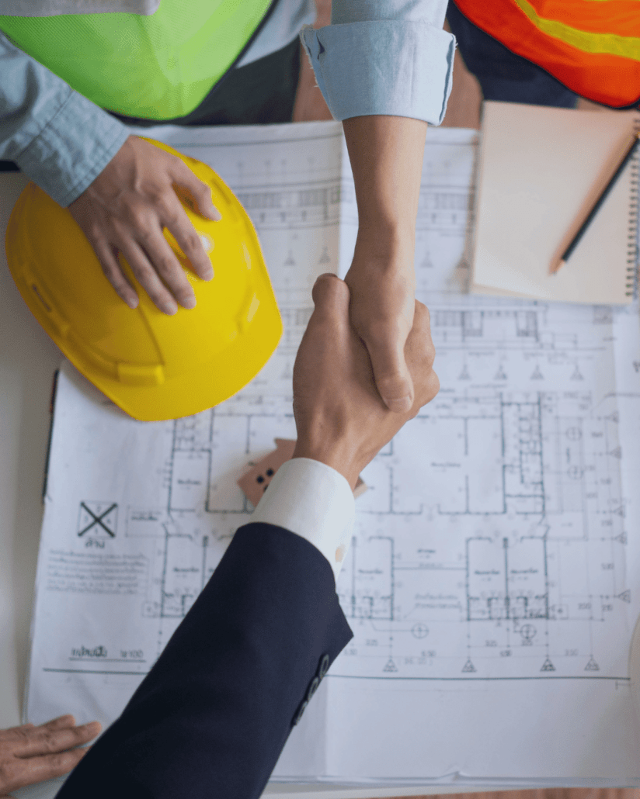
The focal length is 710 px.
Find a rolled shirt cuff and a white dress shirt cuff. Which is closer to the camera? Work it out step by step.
Rolled shirt cuff: pixel (383, 68), depth ~ 63.1 cm
White dress shirt cuff: pixel (311, 507), depth ~ 54.0 cm
Compare the depths: 54.0 < 63.1
Answer: white dress shirt cuff
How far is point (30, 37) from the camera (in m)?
0.695
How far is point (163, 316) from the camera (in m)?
0.752
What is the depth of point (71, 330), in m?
0.795
